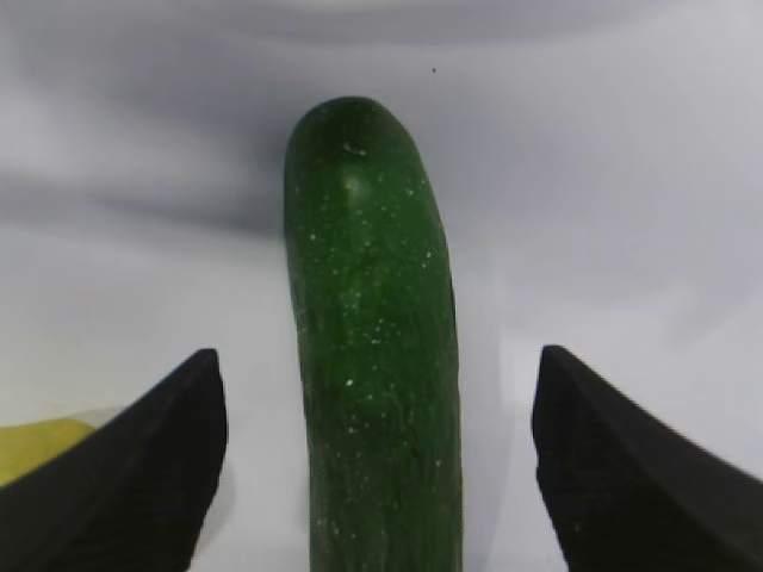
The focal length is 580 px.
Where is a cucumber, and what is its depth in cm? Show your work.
Pixel: (366, 249)
Endpoints: (299, 342), (456, 330)
Apparent size = √((456 − 299)² + (342 − 330)²) = 157 px
True size ≈ 3.8 cm
Depth = focal length × true size / apparent size = 580 × 3.8 / 157 = 14.0 cm
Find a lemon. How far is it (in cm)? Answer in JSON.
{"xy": [32, 443], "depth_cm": 12.5}
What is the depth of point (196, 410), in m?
0.098
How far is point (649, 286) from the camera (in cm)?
21.2
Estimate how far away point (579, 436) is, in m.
0.095
